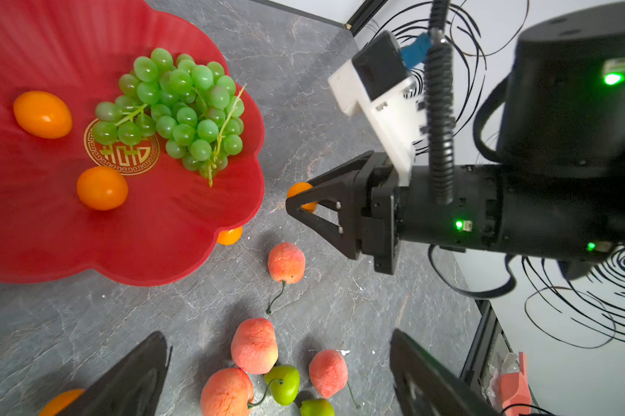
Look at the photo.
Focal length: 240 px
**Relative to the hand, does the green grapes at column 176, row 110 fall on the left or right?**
left

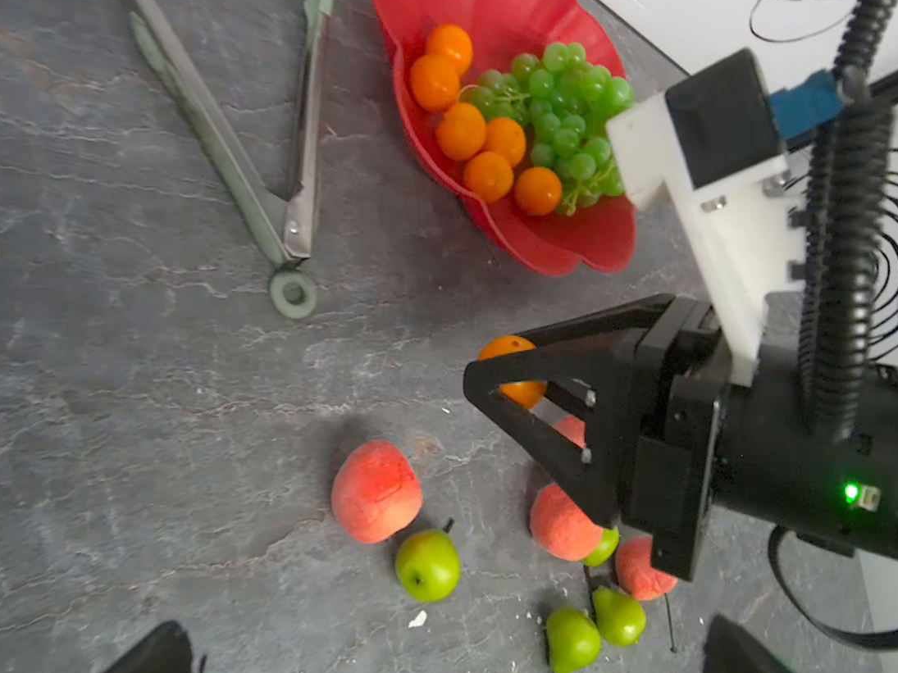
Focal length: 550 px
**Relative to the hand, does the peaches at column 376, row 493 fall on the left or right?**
left

